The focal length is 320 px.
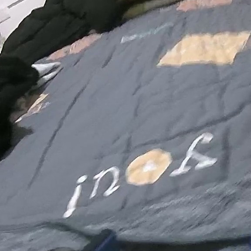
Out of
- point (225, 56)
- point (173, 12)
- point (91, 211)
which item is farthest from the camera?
point (173, 12)

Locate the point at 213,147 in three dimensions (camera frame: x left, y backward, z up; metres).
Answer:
(-0.106, -0.381, -0.026)

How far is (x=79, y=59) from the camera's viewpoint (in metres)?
1.06

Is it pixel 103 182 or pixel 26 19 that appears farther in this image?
pixel 26 19

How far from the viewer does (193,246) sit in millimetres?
227

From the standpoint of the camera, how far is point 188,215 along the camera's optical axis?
267mm

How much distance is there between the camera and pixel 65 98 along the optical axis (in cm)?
76.9

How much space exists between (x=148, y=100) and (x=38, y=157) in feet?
0.71

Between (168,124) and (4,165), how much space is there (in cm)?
32.8

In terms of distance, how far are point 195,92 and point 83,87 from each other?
34.2 cm

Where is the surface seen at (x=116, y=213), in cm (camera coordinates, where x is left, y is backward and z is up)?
(1.1, -33.9, -9.4)

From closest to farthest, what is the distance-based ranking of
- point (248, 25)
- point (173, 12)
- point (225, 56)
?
point (225, 56) → point (248, 25) → point (173, 12)

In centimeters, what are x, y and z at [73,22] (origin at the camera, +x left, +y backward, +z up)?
(23.3, -134.5, 44.6)

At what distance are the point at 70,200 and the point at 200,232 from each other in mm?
219

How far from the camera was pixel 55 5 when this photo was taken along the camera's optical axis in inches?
55.19

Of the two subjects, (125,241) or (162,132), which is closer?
(125,241)

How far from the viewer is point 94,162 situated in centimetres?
46.5

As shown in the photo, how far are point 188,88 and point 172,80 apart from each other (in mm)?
63

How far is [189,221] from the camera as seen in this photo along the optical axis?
258mm

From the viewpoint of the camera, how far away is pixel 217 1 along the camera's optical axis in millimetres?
1069

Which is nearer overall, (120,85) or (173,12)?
(120,85)

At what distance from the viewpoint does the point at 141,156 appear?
427mm

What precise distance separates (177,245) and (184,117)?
0.26m
